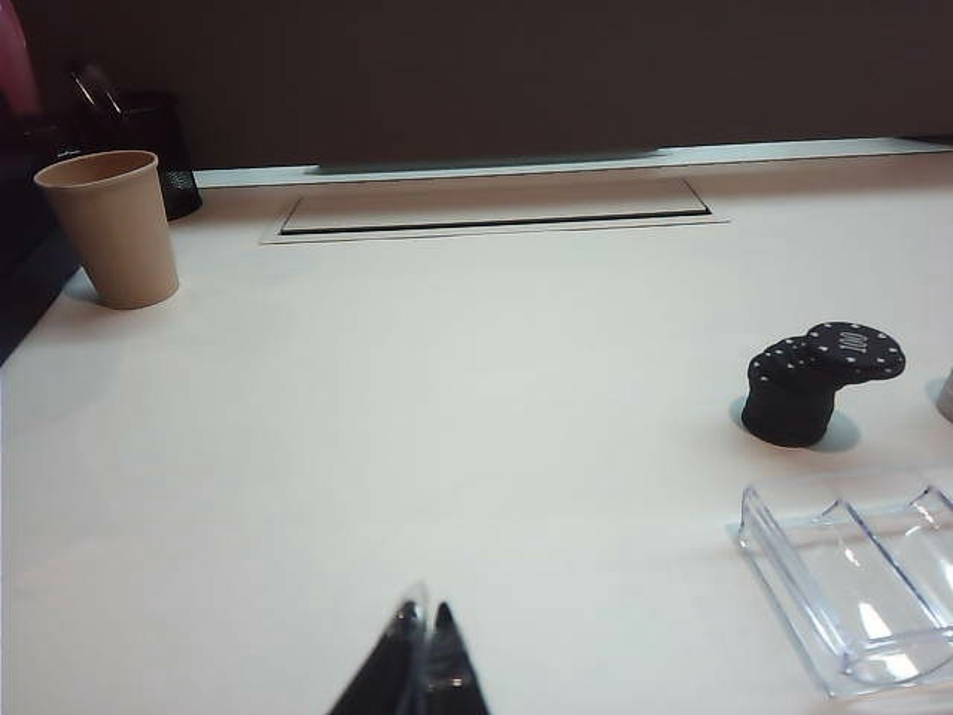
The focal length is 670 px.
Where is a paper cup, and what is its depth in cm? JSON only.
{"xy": [112, 227], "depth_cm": 44.1}
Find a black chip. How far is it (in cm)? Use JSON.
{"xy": [856, 350], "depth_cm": 29.8}
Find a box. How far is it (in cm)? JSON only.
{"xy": [856, 589], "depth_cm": 25.7}
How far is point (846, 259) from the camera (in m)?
0.496
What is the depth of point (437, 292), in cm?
48.2
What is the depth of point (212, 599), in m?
0.266
